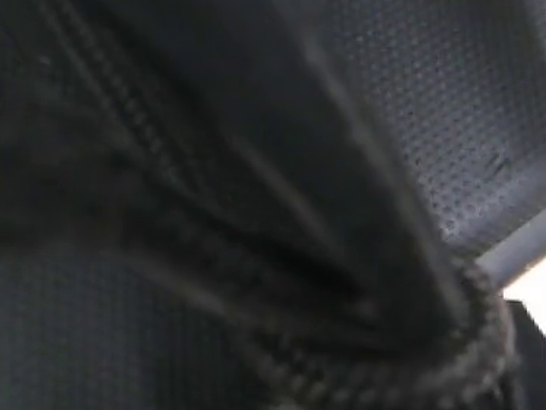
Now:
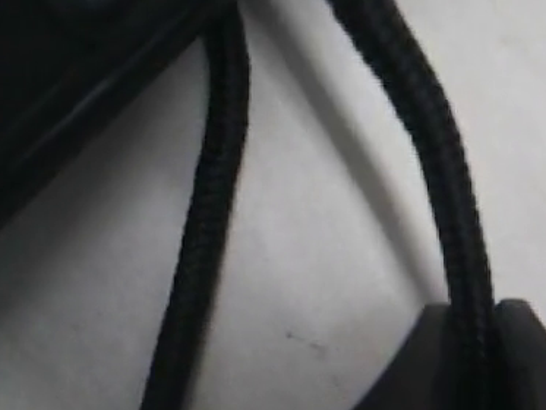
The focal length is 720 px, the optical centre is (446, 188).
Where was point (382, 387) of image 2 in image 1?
on the gripper
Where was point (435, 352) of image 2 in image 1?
on the gripper
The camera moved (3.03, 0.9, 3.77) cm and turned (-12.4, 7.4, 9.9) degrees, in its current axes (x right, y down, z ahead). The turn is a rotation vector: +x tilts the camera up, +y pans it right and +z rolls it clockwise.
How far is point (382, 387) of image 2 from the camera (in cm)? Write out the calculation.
Match in image 1: it moves with the camera, so can't triangulate
Depth ≈ 8.8 cm
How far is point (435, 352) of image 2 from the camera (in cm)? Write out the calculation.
Match in image 1: it moves with the camera, so can't triangulate
Depth ≈ 9.7 cm
